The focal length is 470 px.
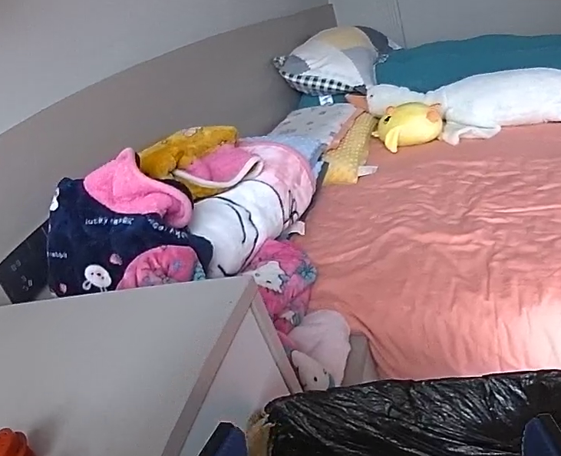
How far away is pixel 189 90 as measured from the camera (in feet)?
4.11

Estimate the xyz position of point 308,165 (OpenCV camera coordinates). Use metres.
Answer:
(0.065, -0.150, 1.131)

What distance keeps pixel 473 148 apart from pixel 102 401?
1.22 metres

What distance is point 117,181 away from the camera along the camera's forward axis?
69.1cm

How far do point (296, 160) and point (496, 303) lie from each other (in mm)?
569

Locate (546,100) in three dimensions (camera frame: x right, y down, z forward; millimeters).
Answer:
(806, -435, 1282)

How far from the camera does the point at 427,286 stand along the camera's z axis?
2.618 ft

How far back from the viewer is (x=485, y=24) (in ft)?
8.00

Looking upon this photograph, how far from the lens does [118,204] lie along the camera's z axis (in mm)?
687

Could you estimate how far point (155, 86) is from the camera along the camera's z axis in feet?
3.66

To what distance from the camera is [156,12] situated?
1.13 meters

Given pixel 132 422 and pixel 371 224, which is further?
pixel 371 224

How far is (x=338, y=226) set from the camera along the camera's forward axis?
106.8 centimetres

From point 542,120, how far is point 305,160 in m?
0.81

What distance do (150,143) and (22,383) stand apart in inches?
29.97

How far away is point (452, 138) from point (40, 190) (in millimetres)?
1123

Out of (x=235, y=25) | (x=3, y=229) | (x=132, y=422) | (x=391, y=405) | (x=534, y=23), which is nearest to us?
(x=132, y=422)

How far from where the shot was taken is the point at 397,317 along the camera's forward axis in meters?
0.78

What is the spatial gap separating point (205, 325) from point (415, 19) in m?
2.67

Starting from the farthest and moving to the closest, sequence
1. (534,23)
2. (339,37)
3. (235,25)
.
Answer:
(534,23) > (339,37) > (235,25)

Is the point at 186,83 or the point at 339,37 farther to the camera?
the point at 339,37

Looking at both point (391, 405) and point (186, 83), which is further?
point (186, 83)

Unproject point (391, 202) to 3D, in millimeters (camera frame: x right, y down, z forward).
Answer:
(264, -64, 1111)
